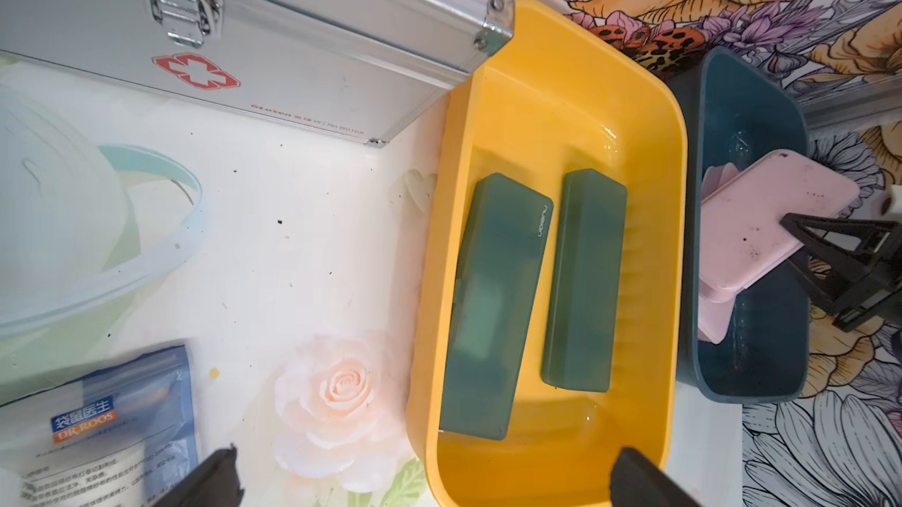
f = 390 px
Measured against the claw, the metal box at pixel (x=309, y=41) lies left.
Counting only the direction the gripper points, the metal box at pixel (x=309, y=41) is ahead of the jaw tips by 5.3 in.
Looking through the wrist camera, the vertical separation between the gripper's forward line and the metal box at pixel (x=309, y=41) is 3.5 in up.
